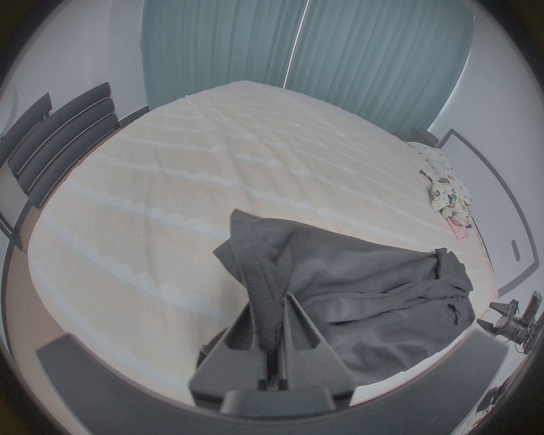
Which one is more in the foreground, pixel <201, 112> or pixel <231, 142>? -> Pixel <231, 142>
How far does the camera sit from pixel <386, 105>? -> Approx. 101.1 cm
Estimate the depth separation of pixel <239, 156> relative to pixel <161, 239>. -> Approx. 10.5 cm
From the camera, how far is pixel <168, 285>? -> Approx. 11.2 cm
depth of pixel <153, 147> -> Approx. 21.4 cm
